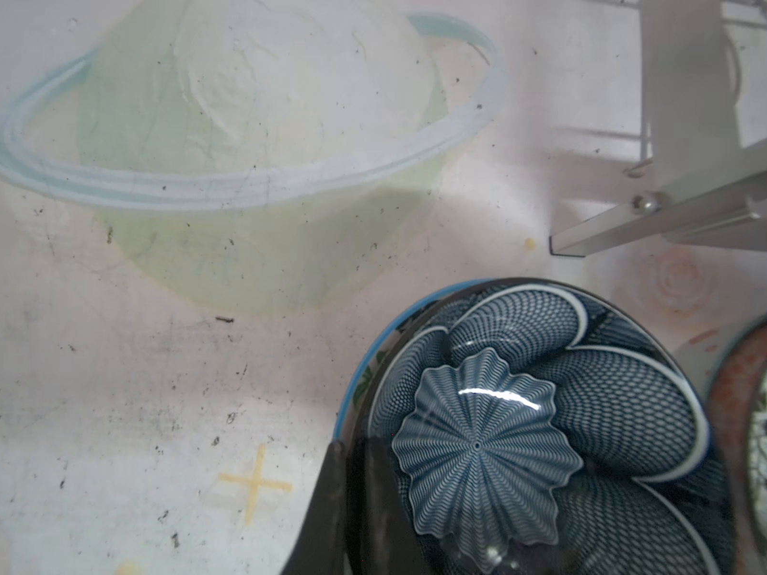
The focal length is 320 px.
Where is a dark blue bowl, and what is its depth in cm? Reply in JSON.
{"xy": [528, 423], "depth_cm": 13.7}
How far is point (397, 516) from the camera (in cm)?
6.6
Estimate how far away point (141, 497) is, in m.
0.14
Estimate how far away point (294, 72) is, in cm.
18.0
